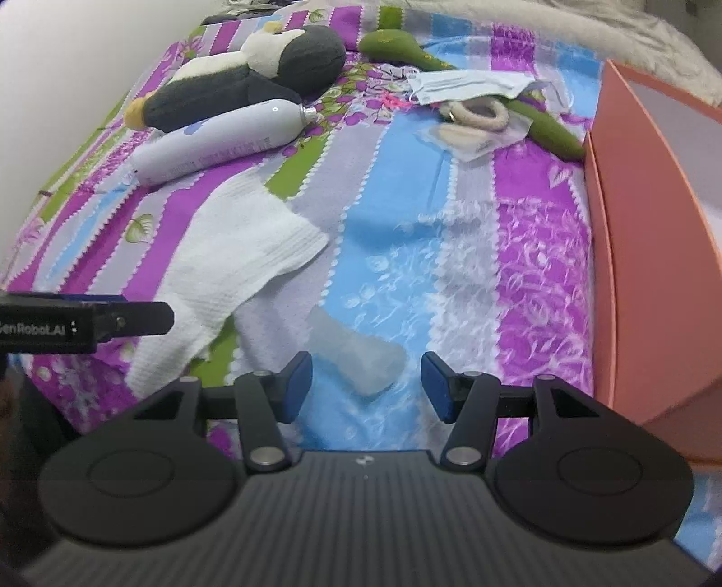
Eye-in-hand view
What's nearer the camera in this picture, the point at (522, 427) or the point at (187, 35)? The point at (522, 427).
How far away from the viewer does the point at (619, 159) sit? 18.1 cm.
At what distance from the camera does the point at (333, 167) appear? 31.5 cm.
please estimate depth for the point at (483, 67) 42.4 cm.
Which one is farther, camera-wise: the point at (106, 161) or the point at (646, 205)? The point at (106, 161).
